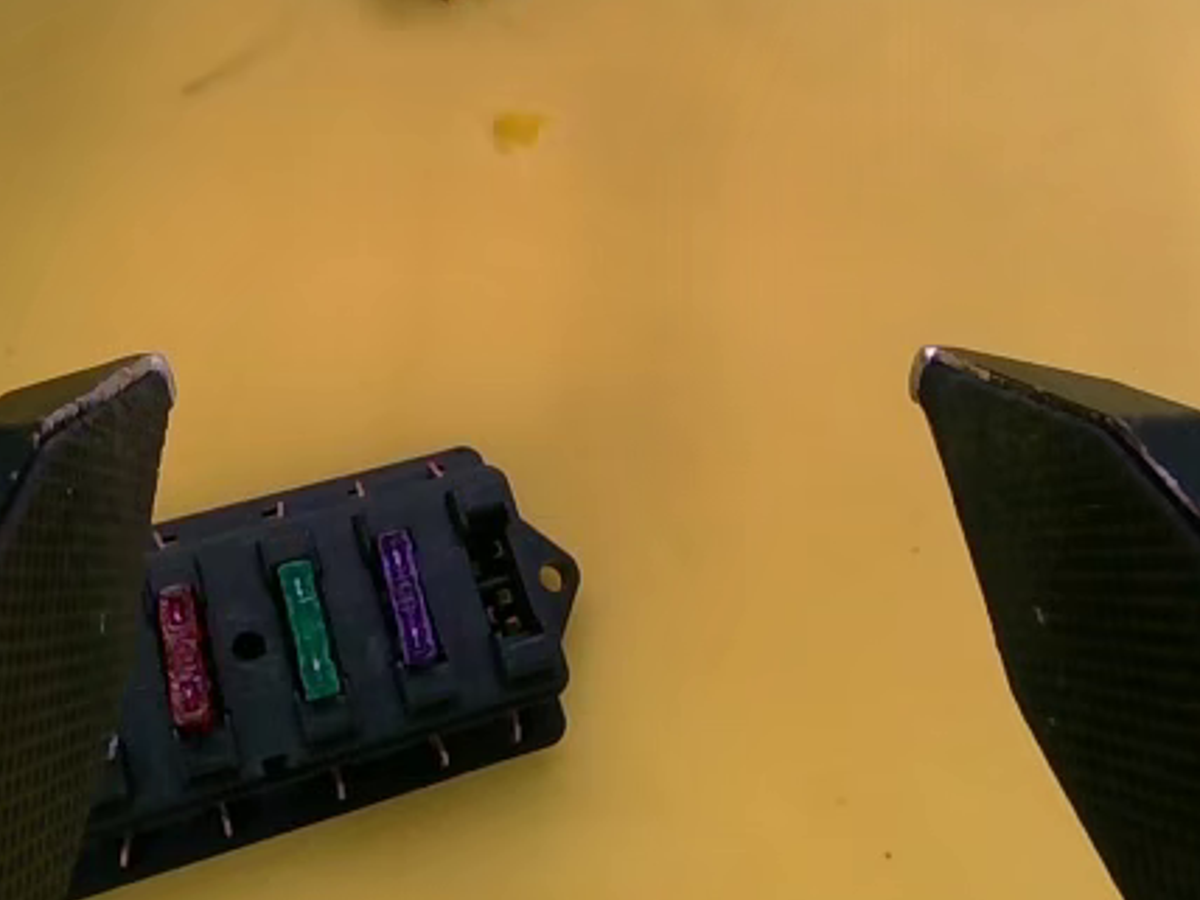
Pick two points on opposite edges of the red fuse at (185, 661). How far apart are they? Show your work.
Real size ≈ 2.0 cm
Edges: (175, 588), (196, 732)
Apparent size = sqrt((196 - 175)^2 + (732 - 588)^2) = 146 px
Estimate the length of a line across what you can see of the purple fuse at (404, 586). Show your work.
Real size ≈ 2.0 cm
Edges: (392, 530), (423, 667)
Apparent size = sqrt((423 - 392)^2 + (667 - 530)^2) = 140 px
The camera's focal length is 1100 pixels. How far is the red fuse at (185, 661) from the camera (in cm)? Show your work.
Distance from the camera = focal length * real size / apparent size = 1100 * 2.0 / 146 = 15.1 cm
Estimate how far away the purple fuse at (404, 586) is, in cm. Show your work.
Distance from the camera = focal length * real size / apparent size = 1100 * 2.0 / 140 = 15.7 cm
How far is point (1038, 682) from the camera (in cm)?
8.6
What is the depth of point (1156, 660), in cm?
7.0
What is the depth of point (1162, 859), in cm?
7.1
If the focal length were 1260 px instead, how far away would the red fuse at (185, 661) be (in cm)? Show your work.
Distance from the camera = focal length * real size / apparent size = 1260 * 2.0 / 146 = 17.3 cm
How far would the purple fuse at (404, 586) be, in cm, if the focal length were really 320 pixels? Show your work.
Distance from the camera = focal length * real size / apparent size = 320 * 2.0 / 140 = 4.6 cm
